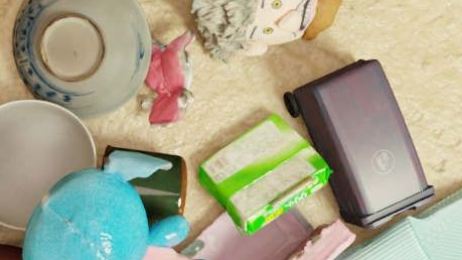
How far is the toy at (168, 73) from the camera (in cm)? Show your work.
Endpoints: (174, 39), (171, 126)
Physical size ≈ 9.1 cm
Size in the image = sqrt((174 - 171)^2 + (126 - 39)^2) = 87 px
Focal length ≈ 920 px
Depth = focal length * physical size / size in the image = 920 * 9.1 / 87 = 96.2 cm
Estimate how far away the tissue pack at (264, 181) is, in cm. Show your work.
Endpoints: (219, 202), (308, 142)
Physical size ≈ 11.1 cm
Size in the image = sqrt((308 - 219)^2 + (202 - 142)^2) = 107 px
Depth = focal length * physical size / size in the image = 920 * 11.1 / 107 = 95.4 cm
